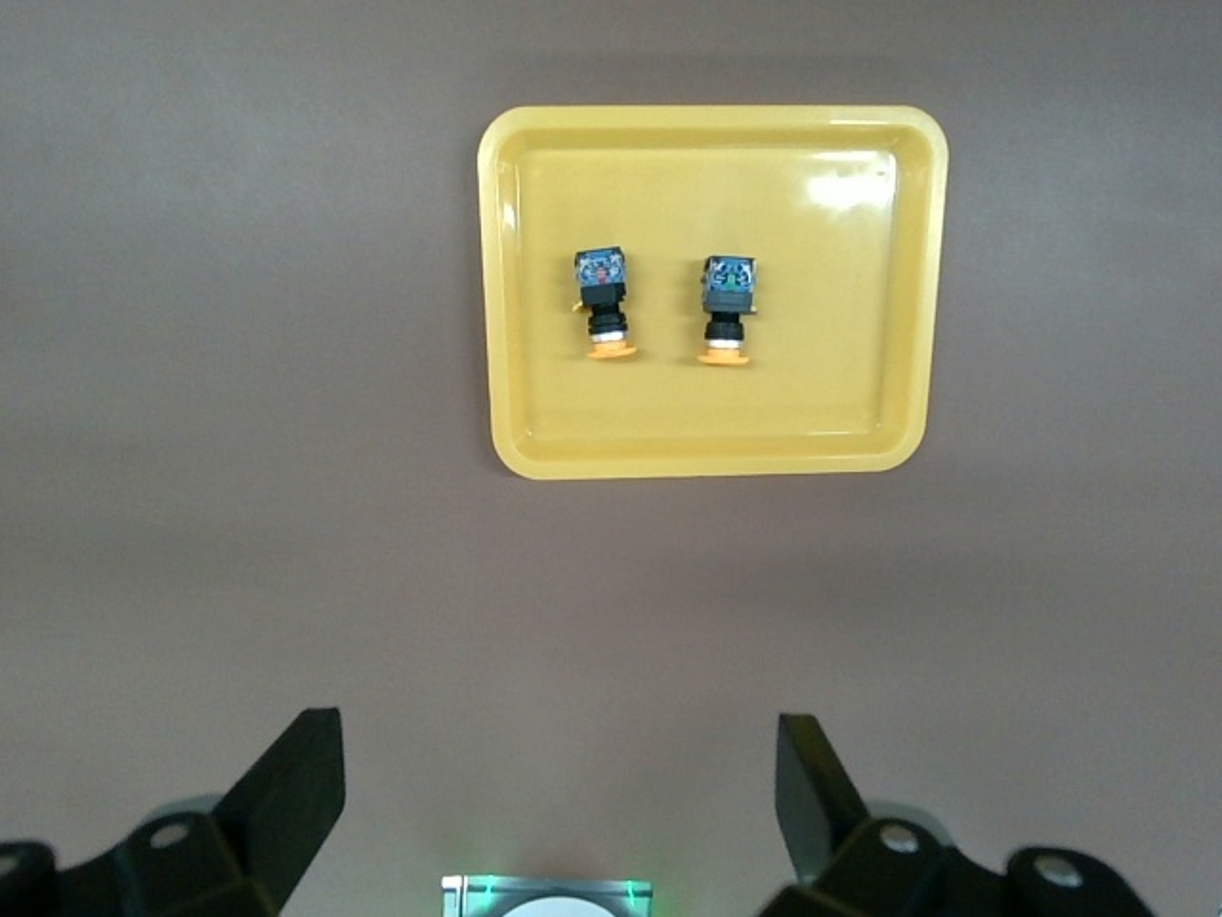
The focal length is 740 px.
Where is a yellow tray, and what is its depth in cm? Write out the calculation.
Location: (829, 195)
Opposite edges: (485, 293), (934, 293)
Size in pixels = 934 - 485 = 449 px
True size ≈ 33.3 cm
Depth = focal length × true size / size in pixels = 740 × 33.3 / 449 = 54.9 cm
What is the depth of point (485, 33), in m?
0.515
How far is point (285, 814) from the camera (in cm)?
12.3
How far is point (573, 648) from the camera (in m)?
0.628
